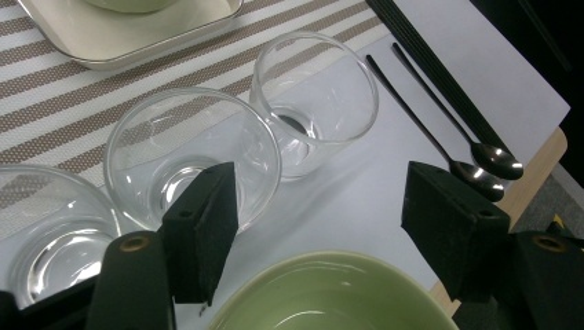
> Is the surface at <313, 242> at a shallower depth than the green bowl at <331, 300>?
No.
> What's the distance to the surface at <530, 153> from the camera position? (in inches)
13.1 inches.
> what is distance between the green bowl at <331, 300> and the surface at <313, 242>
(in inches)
2.2 inches.
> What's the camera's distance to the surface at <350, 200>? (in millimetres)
244 millimetres.
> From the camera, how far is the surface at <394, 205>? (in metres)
0.255 metres.
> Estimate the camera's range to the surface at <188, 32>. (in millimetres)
231 millimetres.
